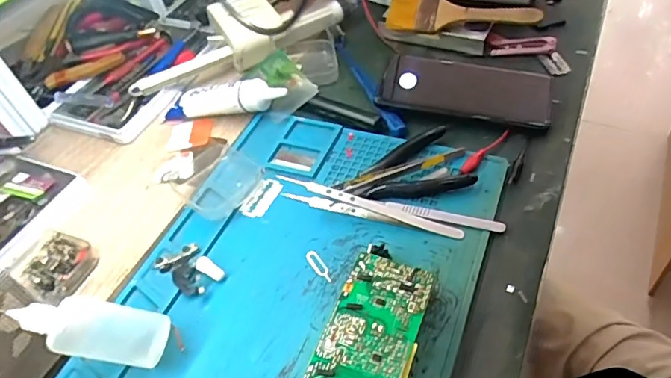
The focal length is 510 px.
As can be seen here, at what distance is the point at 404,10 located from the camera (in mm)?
567

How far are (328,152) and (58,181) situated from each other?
0.25 meters

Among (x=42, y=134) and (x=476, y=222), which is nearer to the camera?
(x=476, y=222)

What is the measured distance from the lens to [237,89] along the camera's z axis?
50.9cm

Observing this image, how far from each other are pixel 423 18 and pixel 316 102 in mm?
159

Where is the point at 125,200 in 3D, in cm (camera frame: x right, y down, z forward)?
(-18.1, 1.1, 47.7)

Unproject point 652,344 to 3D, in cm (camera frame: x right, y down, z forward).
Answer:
(35.5, 17.3, 52.1)

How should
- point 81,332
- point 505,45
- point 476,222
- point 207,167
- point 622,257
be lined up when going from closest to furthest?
1. point 81,332
2. point 476,222
3. point 207,167
4. point 505,45
5. point 622,257

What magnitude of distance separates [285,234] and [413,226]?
104 millimetres

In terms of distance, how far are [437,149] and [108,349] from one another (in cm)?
29.9

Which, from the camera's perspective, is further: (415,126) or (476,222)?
(415,126)

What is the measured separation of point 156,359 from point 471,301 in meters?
0.22

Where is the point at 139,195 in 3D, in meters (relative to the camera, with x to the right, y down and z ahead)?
(-0.171, 0.007, 0.481)

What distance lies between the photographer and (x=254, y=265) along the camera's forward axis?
0.40 metres

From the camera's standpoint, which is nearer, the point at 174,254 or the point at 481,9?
the point at 174,254

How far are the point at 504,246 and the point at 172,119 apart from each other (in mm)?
350

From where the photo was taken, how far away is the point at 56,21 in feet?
2.02

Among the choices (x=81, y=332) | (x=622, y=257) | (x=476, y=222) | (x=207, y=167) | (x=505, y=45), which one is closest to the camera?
(x=81, y=332)

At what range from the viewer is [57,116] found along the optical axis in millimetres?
553

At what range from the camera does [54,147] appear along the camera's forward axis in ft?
1.80

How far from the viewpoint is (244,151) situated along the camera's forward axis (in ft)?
1.56

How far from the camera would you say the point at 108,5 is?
652 millimetres

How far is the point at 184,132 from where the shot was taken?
0.53 meters
